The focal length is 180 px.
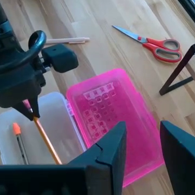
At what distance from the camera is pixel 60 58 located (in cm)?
25.3

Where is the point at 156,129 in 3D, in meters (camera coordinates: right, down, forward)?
(0.125, 0.068, 0.360)

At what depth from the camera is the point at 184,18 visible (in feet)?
1.520

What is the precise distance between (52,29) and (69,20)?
5.0 cm

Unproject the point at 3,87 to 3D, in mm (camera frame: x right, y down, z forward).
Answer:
(-108, -12, 227)

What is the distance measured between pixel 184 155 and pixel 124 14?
47.9 cm

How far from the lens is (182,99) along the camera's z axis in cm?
38.4

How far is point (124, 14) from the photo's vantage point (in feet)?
1.551

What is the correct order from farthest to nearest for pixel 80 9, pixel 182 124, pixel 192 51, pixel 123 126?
pixel 80 9
pixel 182 124
pixel 192 51
pixel 123 126

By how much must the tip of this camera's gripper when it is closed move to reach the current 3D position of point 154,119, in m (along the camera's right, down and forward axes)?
(0.095, 0.029, 0.265)

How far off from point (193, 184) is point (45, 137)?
0.319m

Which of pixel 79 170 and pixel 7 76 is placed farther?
pixel 7 76

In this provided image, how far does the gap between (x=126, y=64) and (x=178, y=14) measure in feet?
0.755

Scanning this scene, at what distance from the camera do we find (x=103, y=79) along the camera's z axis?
39.4 cm

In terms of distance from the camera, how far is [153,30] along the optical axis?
1.485 feet

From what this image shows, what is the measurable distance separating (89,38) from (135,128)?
246mm

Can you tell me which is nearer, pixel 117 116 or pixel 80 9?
pixel 117 116

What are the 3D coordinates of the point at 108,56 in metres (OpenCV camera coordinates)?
(0.027, -0.099, 0.431)

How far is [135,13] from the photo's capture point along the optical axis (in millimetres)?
474

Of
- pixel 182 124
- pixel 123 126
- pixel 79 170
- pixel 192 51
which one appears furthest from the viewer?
pixel 182 124

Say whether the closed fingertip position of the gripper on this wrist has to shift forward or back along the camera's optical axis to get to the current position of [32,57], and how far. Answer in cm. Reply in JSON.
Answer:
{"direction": "forward", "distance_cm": 11.8}

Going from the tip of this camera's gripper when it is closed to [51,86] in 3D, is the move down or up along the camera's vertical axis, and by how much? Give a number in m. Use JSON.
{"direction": "up", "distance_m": 0.043}

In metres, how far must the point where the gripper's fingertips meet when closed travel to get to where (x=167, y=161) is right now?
0.025

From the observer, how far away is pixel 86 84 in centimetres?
38.4

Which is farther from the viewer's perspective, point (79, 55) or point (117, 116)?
point (79, 55)

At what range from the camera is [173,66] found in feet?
1.359

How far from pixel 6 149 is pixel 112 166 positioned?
362 mm
